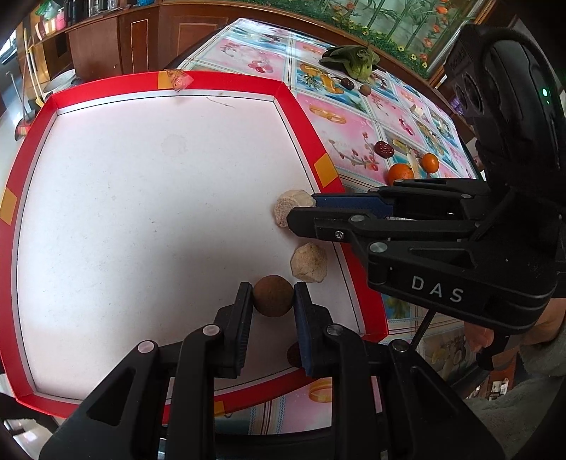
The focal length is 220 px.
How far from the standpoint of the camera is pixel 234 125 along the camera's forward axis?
0.182m

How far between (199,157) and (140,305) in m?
0.113

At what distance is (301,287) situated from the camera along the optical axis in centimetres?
11.1

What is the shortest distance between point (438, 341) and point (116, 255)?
0.983 ft

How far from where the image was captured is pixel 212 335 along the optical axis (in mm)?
72

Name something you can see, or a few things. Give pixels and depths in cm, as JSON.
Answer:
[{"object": "brown round fruit", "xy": [273, 297], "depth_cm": 10.7}, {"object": "pale fruit chunk", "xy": [292, 205], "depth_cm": 13.7}, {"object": "white floor", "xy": [142, 198], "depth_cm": 12.7}]

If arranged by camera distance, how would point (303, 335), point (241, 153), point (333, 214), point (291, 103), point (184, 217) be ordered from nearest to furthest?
point (303, 335), point (333, 214), point (184, 217), point (241, 153), point (291, 103)

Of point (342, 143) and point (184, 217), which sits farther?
point (342, 143)

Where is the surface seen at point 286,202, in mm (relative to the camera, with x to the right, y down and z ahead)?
(9, -19, 139)

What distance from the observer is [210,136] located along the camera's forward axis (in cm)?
16.7

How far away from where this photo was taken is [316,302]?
0.465 feet

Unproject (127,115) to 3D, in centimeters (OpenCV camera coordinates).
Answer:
(-13.4, -10.7, 14.6)

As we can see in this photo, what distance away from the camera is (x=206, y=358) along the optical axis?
61 millimetres

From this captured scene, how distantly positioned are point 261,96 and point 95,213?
20.1cm

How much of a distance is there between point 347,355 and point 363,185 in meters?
0.190

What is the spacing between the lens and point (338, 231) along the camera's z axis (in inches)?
4.14

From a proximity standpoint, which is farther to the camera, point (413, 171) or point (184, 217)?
point (413, 171)

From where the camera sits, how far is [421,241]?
0.072 m
